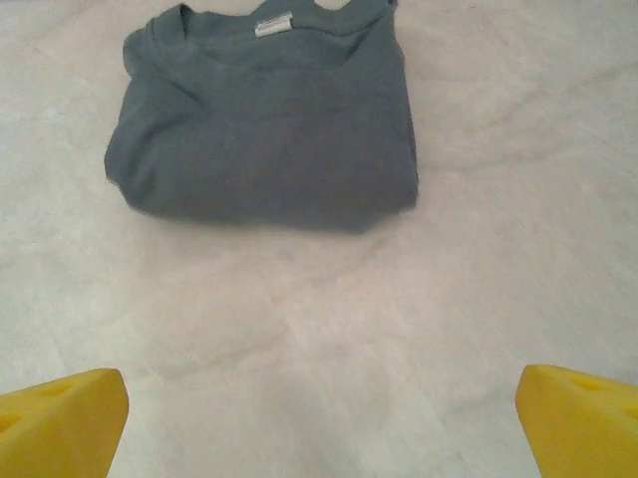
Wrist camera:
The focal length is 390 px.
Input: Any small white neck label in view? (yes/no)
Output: yes
